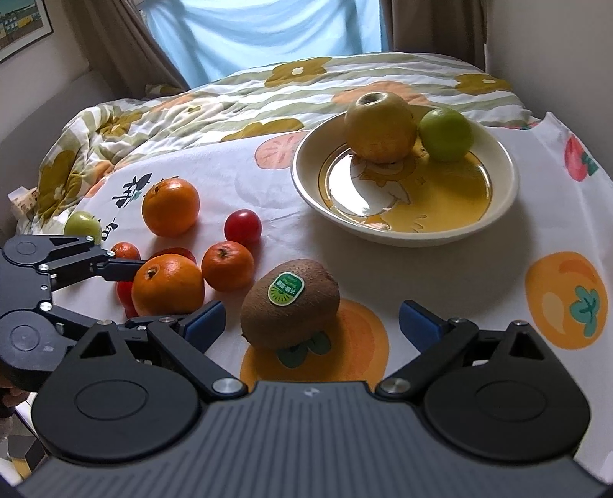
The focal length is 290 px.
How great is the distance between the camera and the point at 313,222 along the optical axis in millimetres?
242

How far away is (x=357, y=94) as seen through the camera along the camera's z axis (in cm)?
80.4

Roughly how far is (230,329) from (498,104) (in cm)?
85.3

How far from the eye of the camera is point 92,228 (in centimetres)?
26.9

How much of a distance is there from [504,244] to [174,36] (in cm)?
187.0

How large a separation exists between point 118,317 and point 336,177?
0.809 ft

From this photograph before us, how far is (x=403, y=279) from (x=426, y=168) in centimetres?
12.1

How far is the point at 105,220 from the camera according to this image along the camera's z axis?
0.32 meters

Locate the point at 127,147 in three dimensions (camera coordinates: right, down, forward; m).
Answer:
(-0.739, -0.359, 0.945)

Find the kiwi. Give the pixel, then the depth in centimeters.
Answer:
[289, 304], 15.5 centimeters

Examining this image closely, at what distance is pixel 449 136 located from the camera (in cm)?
22.4

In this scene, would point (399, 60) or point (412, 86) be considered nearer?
point (412, 86)

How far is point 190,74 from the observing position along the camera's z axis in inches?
57.21

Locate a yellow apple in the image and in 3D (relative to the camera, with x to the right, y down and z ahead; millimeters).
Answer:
(379,126), at (61, -96, 233)

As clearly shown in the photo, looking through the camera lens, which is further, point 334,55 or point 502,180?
point 334,55

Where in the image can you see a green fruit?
(443, 134)

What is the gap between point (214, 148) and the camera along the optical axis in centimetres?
37.3

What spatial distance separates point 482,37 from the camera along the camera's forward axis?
92.9 cm

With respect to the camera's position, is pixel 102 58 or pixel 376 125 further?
pixel 102 58

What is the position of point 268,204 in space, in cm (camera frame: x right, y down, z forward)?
(-3.9, -3.0, 26.8)
